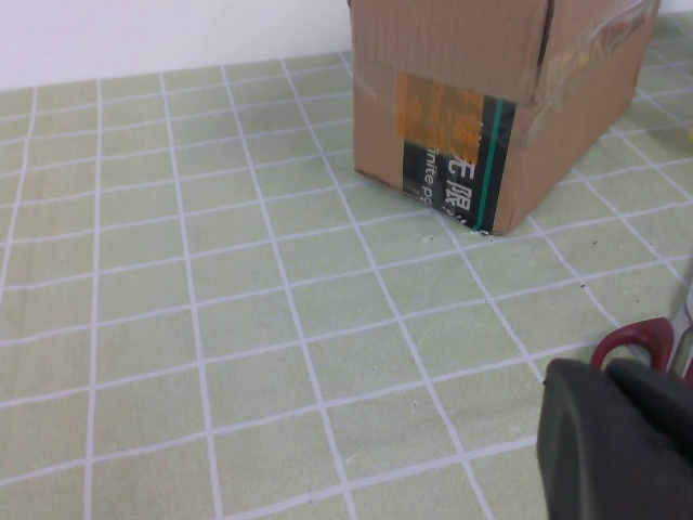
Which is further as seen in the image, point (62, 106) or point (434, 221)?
point (62, 106)

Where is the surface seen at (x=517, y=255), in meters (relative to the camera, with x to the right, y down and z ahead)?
(0.093, -0.011, 0.352)

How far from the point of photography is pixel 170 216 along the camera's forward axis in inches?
15.38

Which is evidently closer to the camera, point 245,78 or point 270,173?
point 270,173

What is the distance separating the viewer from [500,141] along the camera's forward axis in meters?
0.33

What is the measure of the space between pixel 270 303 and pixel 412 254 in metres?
0.08

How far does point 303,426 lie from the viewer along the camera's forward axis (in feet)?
0.91

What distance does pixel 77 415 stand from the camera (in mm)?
285

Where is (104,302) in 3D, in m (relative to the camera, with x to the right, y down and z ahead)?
(-0.121, 0.014, 0.337)

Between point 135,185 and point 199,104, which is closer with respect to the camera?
point 135,185

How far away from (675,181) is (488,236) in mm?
126

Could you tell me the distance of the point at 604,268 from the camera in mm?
342

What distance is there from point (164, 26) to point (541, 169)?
32.4cm

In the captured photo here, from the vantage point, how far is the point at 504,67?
0.30 meters

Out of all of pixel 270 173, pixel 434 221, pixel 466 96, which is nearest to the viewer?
pixel 466 96

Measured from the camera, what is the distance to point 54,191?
415 mm

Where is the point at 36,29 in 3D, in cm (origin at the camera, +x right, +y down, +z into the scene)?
(-23.2, -18.6, 50.2)

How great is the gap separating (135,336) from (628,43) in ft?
1.06

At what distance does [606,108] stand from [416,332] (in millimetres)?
212

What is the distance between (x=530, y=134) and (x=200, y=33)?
31.5cm

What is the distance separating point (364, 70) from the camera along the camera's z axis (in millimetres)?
356

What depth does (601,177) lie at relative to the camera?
1.318ft

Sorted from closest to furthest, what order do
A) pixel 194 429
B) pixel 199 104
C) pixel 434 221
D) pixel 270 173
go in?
pixel 194 429 → pixel 434 221 → pixel 270 173 → pixel 199 104
